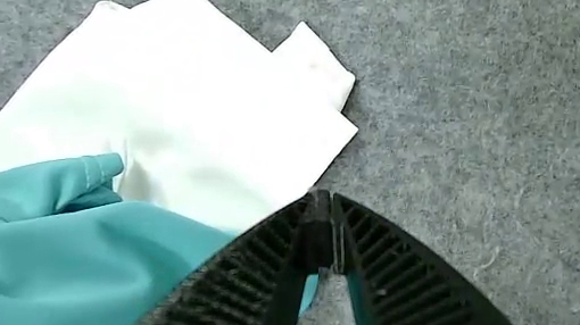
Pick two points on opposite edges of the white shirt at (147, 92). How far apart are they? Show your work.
Actual size ≈ 14.1 cm
Edge pixels: (41, 63), (345, 146)
Apparent size = sqrt((345 - 41)^2 + (146 - 63)^2) = 315 px
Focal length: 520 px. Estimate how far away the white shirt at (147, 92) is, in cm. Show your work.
Distance from the camera = focal length * actual size / apparent size = 520 * 14.1 / 315 = 23.3 cm
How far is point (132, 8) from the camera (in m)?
0.248
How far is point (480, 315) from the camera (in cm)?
8.5
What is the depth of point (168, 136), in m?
0.232
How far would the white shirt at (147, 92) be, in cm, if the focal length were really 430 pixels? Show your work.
Distance from the camera = focal length * actual size / apparent size = 430 * 14.1 / 315 = 19.2 cm
